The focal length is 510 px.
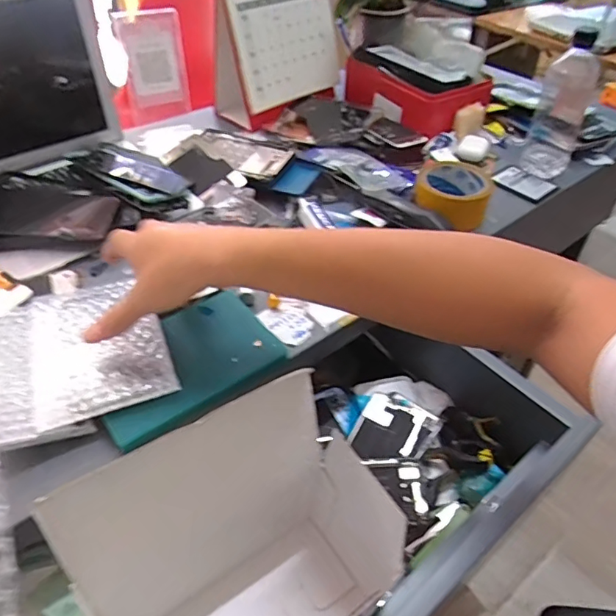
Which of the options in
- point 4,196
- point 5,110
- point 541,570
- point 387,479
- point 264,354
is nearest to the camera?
point 264,354

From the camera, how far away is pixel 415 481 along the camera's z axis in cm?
54.3

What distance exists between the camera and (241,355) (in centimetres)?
47.3

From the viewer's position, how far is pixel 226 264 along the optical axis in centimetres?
38.4

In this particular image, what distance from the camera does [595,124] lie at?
0.804 m

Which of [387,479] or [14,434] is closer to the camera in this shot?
[14,434]

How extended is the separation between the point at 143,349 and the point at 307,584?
261 millimetres

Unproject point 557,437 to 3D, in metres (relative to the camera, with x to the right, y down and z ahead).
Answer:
(0.260, 0.135, 0.523)

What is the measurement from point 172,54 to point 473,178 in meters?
0.448

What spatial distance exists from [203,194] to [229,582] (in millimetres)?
452

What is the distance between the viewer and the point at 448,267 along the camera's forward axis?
35.8 centimetres

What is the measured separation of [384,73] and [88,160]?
1.534 ft

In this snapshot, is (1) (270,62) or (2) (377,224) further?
(1) (270,62)

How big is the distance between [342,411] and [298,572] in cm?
19.8

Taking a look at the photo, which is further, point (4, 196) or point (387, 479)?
point (4, 196)

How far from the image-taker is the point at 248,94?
2.612 feet

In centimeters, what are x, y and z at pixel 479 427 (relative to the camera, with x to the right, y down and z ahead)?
(19.8, 13.7, 58.1)

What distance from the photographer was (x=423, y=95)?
0.782 meters

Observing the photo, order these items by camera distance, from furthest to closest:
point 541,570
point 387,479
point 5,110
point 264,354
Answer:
point 541,570 → point 5,110 → point 387,479 → point 264,354

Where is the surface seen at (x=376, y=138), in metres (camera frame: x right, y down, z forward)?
(0.106, -0.261, 0.776)

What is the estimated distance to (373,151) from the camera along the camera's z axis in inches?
31.01

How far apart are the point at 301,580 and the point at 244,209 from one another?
41.6cm

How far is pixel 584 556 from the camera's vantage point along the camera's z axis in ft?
3.410
